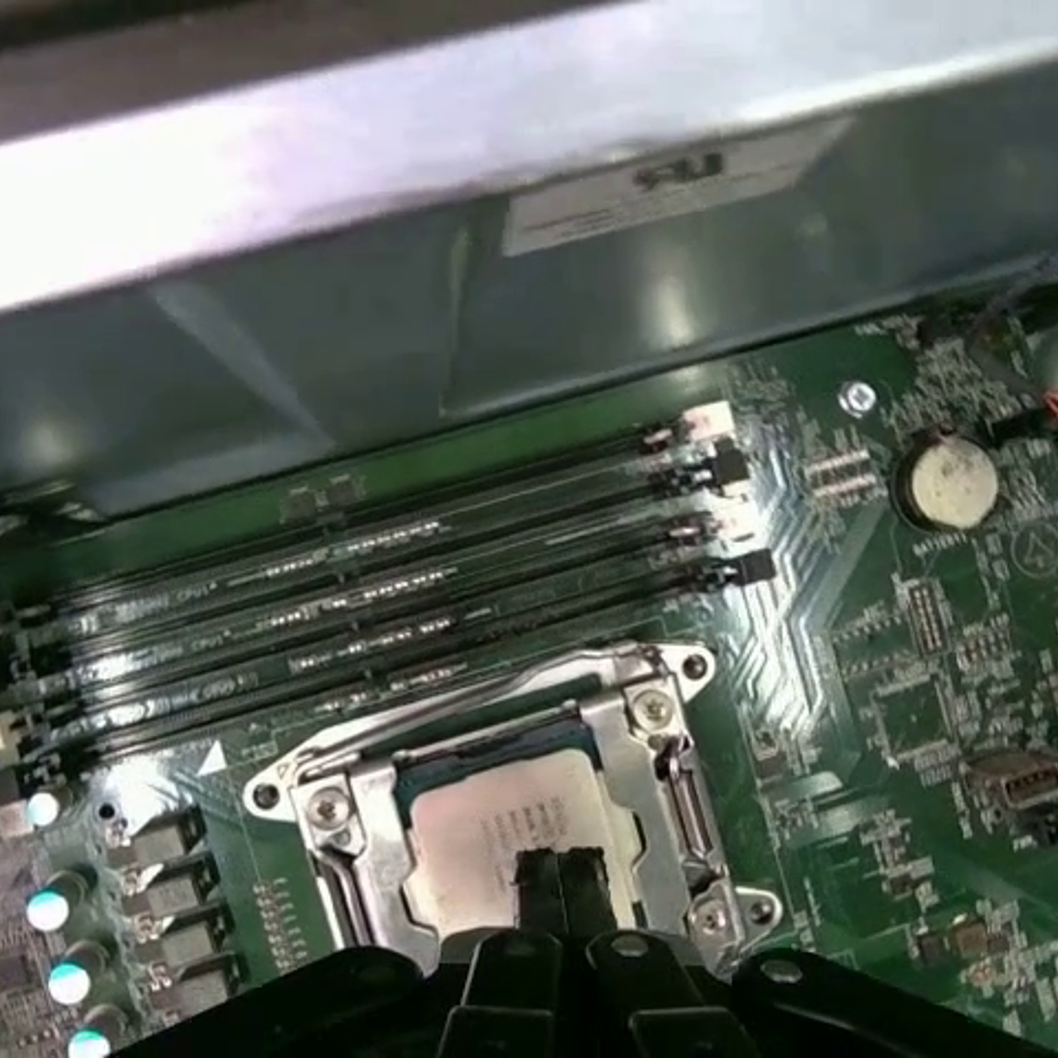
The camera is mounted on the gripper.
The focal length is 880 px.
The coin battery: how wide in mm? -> 23
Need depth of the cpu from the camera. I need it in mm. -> 179
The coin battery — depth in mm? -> 191
